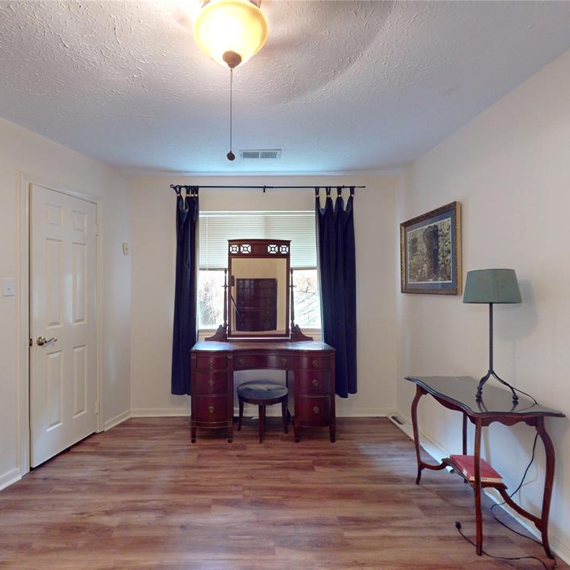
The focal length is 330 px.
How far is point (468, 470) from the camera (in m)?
1.772
